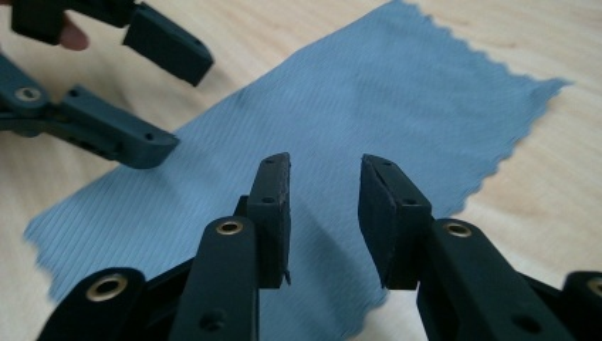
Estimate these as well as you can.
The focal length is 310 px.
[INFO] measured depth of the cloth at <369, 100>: 17.1 cm
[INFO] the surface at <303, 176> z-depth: 14.3 cm
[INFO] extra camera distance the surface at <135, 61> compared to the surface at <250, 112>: 3.3 cm
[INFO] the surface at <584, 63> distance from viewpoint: 18.2 cm
